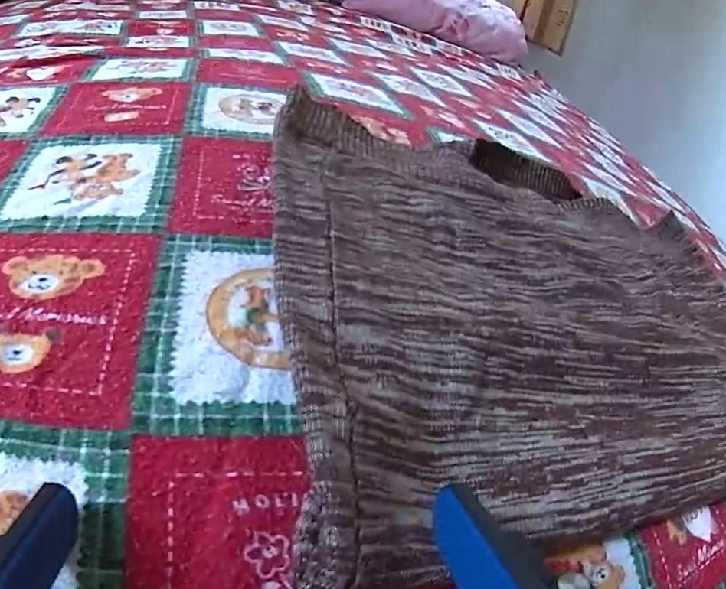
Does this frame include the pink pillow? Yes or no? yes
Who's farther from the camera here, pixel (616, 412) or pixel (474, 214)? pixel (474, 214)
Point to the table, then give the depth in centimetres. not in frame
